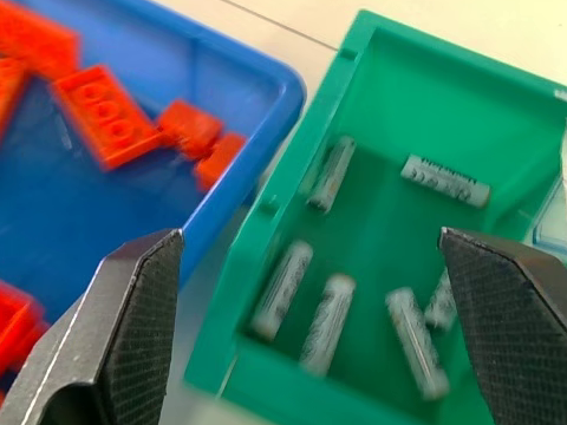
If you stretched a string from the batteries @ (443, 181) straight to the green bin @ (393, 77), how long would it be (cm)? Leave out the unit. 6.6
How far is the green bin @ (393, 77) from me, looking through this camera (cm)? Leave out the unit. 24.0
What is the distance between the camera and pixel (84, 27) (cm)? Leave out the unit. 24.6
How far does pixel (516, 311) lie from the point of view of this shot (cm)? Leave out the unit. 7.6
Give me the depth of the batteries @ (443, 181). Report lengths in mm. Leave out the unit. 266
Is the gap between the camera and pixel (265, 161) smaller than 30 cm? Yes
